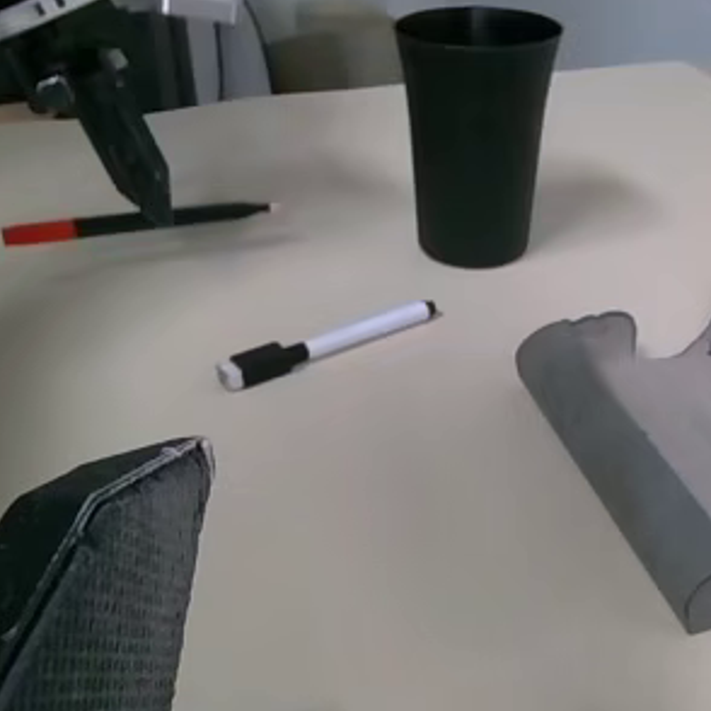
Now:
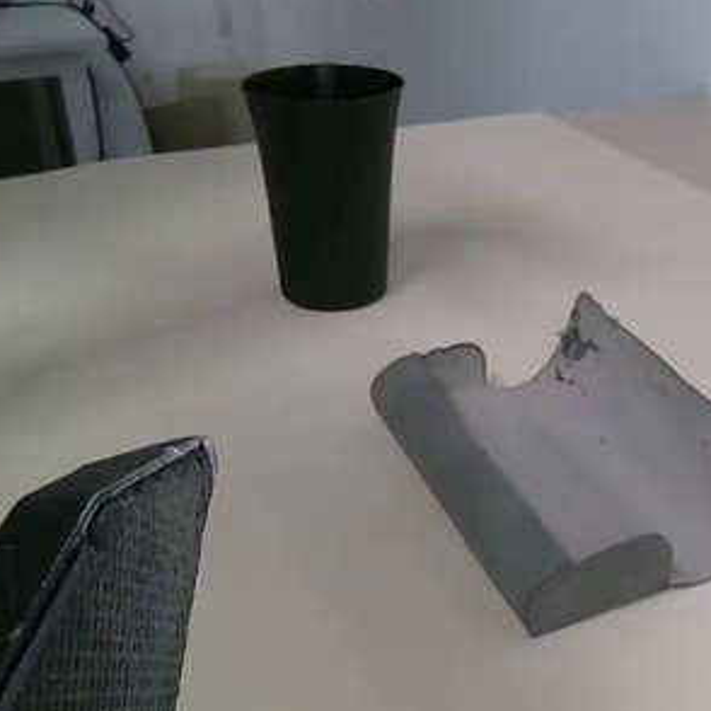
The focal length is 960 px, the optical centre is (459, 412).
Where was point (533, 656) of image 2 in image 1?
[692, 656]
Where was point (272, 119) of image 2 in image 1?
[420, 64]
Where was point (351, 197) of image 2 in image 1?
[501, 149]
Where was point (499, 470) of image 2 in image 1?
[657, 452]
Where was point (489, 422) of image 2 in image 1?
[639, 396]
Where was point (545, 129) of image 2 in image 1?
[688, 80]
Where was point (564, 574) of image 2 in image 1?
out of view
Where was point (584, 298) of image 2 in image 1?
out of view
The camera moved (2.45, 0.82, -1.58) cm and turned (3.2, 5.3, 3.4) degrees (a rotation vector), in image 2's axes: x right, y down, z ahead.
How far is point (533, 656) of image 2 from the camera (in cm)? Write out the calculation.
In image 1: (692, 656)
Lens distortion: small
Corrected for the turn = (692, 656) rotated by (-3.2, -5.3, -3.4) degrees = (618, 697)
Parallax in x = 618 - 533 = 85 px
Pixels from centre = 618 - 459 = 159 px
Depth = (focal length * move right - pixels from centre * move ahead) / parallax = (960 * 2.45 - 159 * (-1.58)) / 85 = (2352 - (-251.22)) / 85 = 2603.22 / 85 = 30.6 cm
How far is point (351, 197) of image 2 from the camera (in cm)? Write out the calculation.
In image 1: (501, 149)
Lens distortion: small
Corrected for the turn = (501, 149) rotated by (-3.2, -5.3, -3.4) degrees = (398, 206)
Parallax in x = 398 - 351 = 47 px
Pixels from centre = 398 - 459 = -61 px
Depth = (focal length * move right - pixels from centre * move ahead) / parallax = (960 * 2.45 - (-61) * (-1.58)) / 47 = (2352 - 96.38) / 47 = 2255.62 / 47 = 48.0 cm
